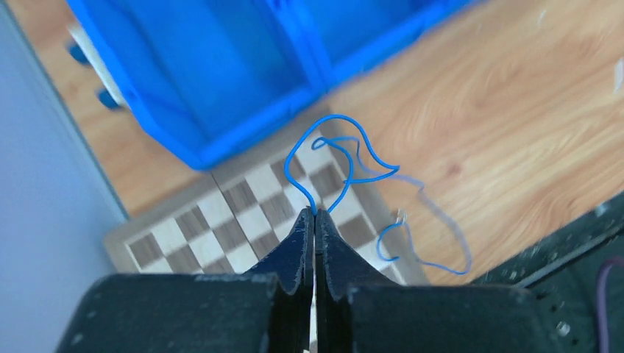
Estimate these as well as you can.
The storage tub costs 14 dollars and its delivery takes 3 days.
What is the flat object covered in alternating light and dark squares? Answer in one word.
Chessboard
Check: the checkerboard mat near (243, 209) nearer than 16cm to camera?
no
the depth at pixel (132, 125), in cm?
37.2cm
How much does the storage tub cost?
The storage tub costs 14 dollars.
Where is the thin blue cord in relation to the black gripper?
Part of the blue cord is between the tips of the gripper's fingers.
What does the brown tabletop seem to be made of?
Wood or wood laminate
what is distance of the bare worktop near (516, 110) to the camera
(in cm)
35.3cm
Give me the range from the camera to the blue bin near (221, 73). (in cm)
36.7cm
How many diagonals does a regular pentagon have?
A regular pentagon has five diagonals.
